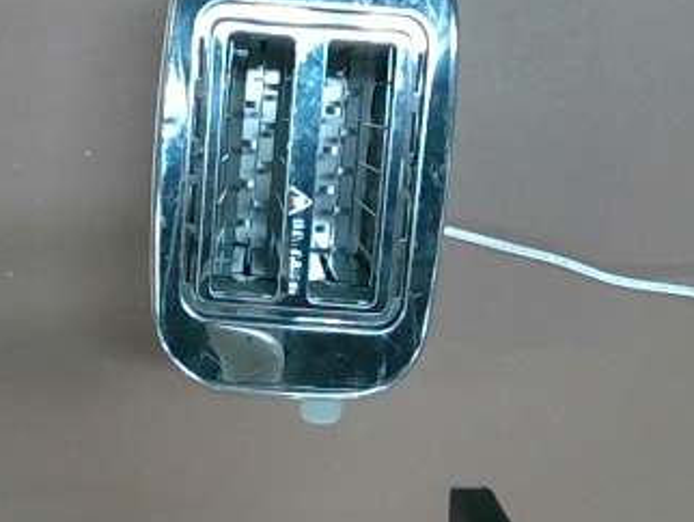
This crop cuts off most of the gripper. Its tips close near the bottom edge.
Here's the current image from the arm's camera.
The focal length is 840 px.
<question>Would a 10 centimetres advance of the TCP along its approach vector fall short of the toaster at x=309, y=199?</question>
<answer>yes</answer>
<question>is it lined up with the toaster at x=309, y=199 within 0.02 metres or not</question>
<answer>no</answer>
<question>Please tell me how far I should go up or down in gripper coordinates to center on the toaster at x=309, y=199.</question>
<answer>2.8 centimetres up</answer>
